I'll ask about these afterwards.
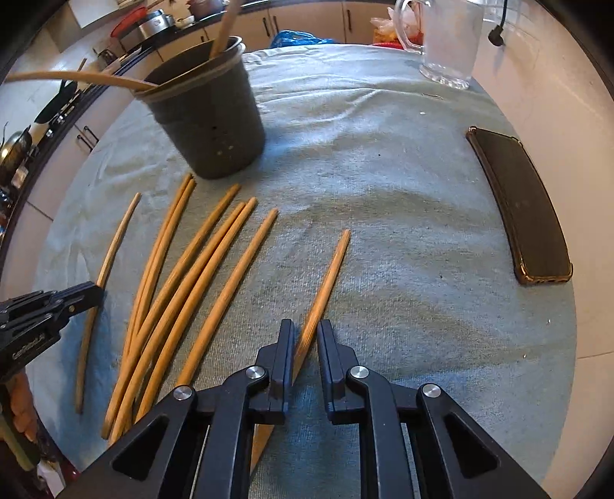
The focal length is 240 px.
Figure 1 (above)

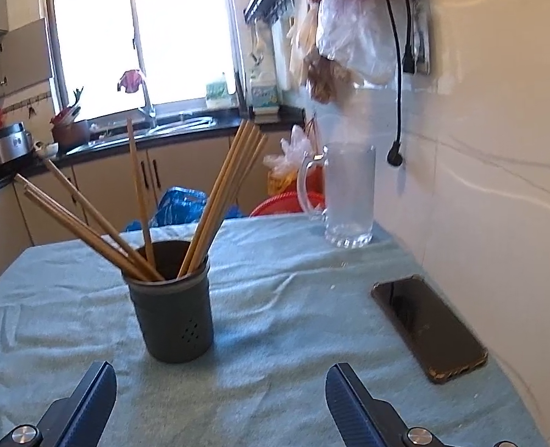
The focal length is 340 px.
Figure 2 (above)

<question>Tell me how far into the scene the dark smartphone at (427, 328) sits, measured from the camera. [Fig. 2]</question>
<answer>~33.3 centimeters</answer>
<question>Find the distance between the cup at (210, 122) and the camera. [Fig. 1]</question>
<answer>~12.9 centimeters</answer>
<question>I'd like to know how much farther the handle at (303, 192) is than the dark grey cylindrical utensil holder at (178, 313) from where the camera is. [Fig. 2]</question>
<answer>~27.2 centimeters</answer>
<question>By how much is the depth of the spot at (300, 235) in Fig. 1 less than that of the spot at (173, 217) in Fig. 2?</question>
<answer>80.4 centimeters</answer>
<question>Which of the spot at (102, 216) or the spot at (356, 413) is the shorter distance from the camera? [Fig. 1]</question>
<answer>The spot at (356, 413)</answer>
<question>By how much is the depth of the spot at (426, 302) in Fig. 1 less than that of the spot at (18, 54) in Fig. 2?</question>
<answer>134.6 centimeters</answer>
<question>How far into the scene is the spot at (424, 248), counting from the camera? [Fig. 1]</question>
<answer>~13.7 centimeters</answer>
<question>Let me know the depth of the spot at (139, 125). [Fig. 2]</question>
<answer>~181.0 centimeters</answer>
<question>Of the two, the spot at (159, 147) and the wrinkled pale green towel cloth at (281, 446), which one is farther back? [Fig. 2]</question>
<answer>The spot at (159, 147)</answer>
